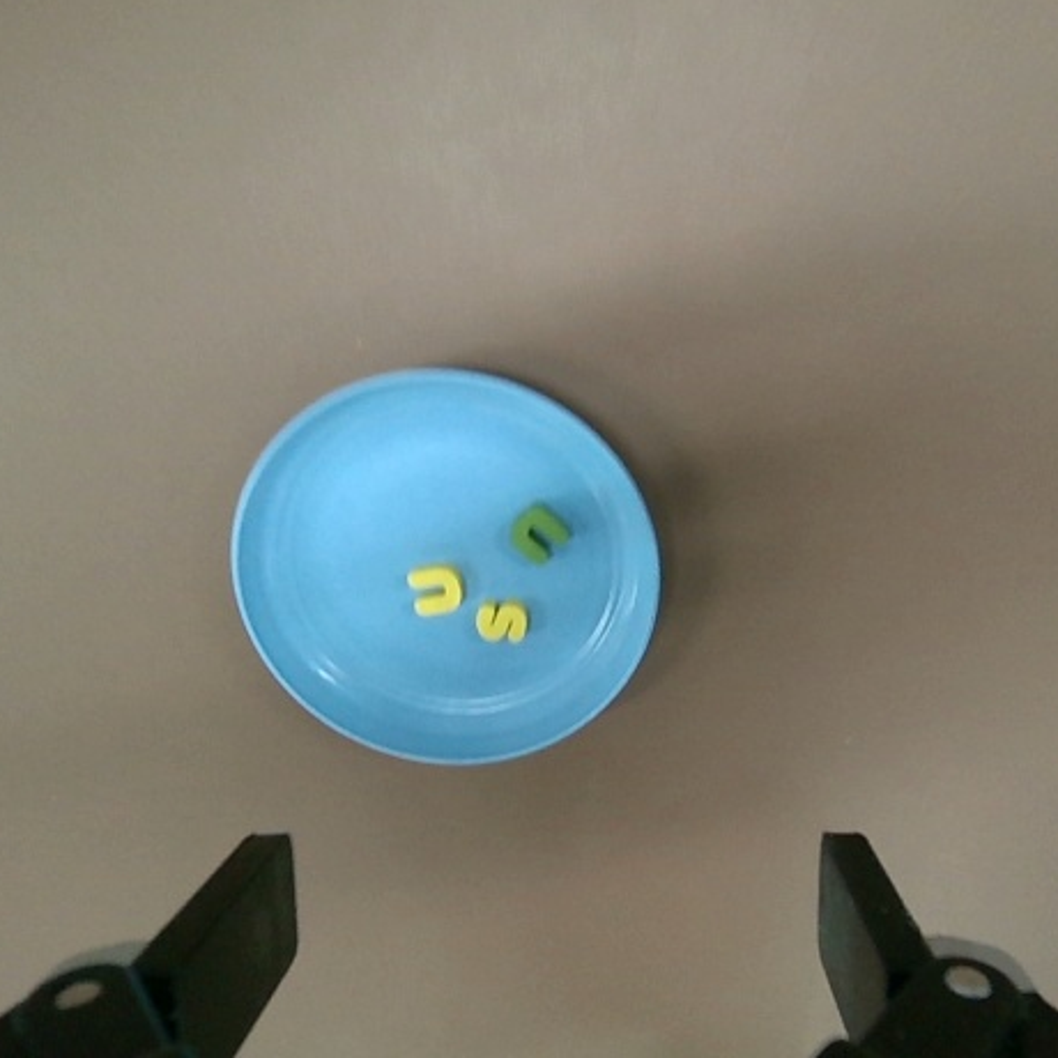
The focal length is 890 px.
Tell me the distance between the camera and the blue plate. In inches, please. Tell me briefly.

16.4 inches from the camera.

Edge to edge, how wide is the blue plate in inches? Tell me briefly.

7.8 inches, roughly.

